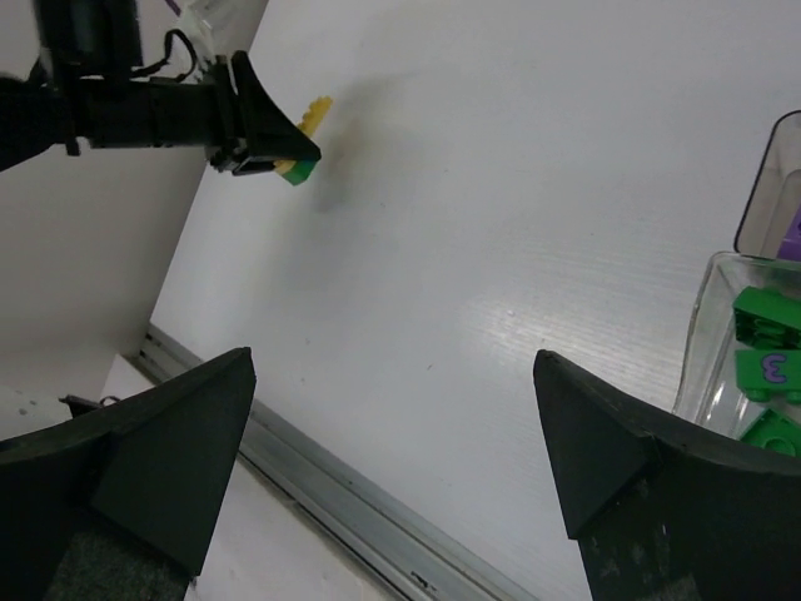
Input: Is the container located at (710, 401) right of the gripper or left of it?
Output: right
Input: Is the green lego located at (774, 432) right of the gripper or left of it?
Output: right
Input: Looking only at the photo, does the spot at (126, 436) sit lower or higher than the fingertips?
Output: lower
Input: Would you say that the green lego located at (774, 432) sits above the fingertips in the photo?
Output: no
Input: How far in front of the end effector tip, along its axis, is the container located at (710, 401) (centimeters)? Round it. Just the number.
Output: 5
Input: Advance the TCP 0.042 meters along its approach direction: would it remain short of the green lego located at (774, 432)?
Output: no
